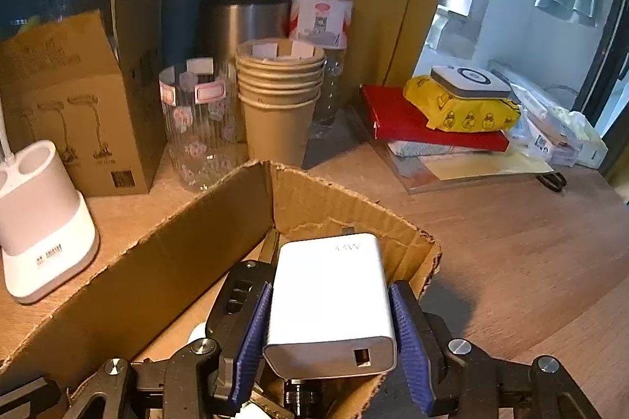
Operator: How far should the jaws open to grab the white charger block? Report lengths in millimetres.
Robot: Approx. 43 mm
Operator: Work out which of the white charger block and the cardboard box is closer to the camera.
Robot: The white charger block
